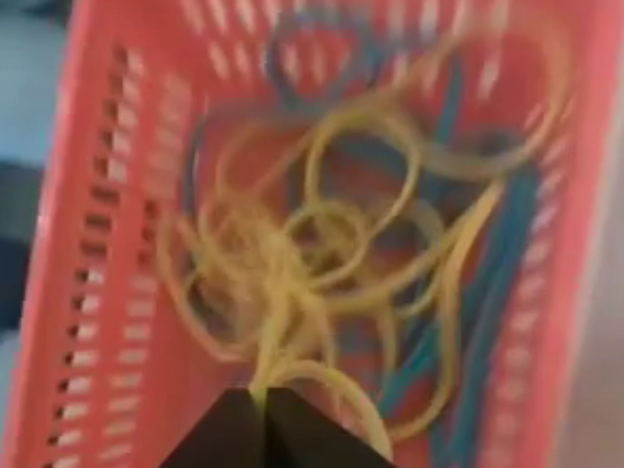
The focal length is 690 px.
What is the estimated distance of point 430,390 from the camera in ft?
0.587

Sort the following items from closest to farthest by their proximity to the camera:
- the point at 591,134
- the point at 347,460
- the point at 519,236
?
1. the point at 347,460
2. the point at 591,134
3. the point at 519,236

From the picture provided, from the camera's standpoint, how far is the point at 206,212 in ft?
0.650

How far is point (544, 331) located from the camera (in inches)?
5.29

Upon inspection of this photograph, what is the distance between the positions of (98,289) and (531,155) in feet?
0.346

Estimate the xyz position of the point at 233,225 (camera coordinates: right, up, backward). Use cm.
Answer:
(-2.3, 0.2, -19.5)

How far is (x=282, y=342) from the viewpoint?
0.622 feet

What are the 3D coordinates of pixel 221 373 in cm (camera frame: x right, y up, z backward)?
(-2.6, -4.0, -19.5)

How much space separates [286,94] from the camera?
189 millimetres

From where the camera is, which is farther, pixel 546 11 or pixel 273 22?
pixel 273 22

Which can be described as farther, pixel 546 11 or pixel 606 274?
pixel 606 274

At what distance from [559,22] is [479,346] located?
0.069m

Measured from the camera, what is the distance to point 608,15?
13.7 cm

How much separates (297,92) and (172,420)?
100 mm

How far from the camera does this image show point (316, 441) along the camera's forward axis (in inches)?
3.34

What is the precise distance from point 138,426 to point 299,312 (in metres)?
0.058

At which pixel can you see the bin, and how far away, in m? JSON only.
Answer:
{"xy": [117, 314], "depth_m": 0.181}

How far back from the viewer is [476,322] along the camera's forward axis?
0.537ft
